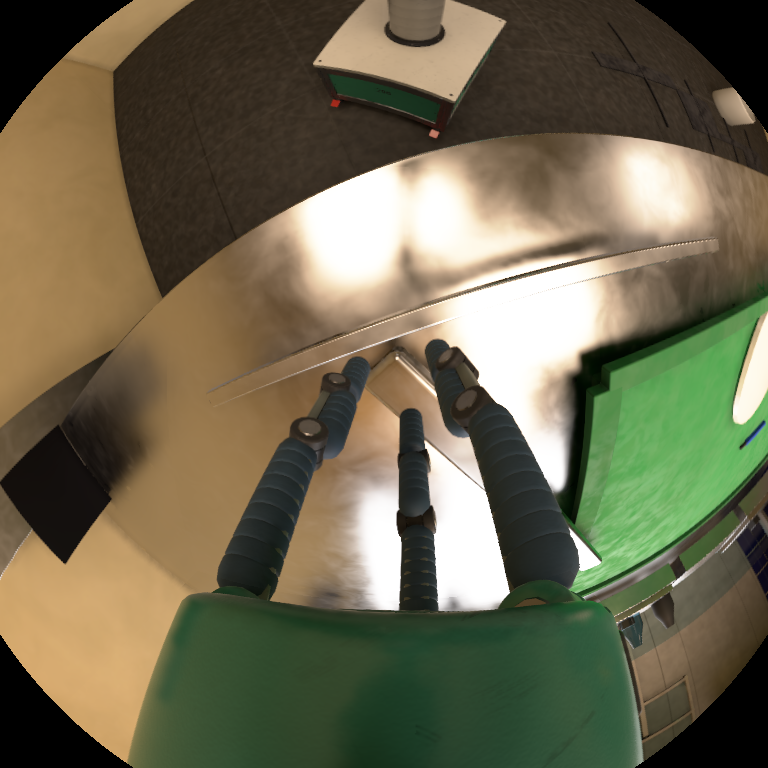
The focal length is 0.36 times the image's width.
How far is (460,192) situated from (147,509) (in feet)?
2.744

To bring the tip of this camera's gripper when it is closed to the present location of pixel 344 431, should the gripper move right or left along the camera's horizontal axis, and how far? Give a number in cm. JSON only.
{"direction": "left", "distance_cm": 2.7}

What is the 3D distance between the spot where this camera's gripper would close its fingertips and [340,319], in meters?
0.097

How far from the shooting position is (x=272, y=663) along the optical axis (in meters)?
0.015

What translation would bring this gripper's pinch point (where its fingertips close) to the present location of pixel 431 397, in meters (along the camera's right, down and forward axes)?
(0.028, 0.008, 0.058)

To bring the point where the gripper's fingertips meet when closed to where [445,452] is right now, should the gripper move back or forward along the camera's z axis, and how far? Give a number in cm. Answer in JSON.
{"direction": "forward", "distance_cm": 8.6}

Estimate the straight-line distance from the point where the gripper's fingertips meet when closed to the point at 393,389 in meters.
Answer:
0.063

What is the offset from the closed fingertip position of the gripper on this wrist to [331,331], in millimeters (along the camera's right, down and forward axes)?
(-56, -48, 67)

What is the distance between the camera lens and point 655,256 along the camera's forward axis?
125 mm

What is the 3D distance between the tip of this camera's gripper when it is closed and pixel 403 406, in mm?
71

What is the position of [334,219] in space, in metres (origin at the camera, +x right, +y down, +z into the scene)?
(-0.039, -0.130, 0.190)

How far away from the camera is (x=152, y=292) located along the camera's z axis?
41.80 inches

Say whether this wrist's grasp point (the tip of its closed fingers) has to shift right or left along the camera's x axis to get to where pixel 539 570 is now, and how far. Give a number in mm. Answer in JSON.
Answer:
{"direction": "right", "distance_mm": 17}

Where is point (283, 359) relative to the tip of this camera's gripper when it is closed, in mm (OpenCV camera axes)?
(-83, -20, 22)

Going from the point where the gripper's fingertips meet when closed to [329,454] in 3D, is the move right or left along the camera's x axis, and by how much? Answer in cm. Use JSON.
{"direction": "left", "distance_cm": 3.2}

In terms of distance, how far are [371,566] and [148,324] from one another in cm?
51.1

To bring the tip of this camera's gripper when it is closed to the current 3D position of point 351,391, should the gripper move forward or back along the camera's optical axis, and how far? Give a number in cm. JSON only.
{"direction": "back", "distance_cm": 2.5}

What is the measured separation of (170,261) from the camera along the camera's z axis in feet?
3.406

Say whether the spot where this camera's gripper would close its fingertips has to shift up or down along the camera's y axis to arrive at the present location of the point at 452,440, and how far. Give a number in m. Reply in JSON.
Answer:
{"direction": "down", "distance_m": 0.049}

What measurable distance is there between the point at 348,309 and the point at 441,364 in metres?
0.125
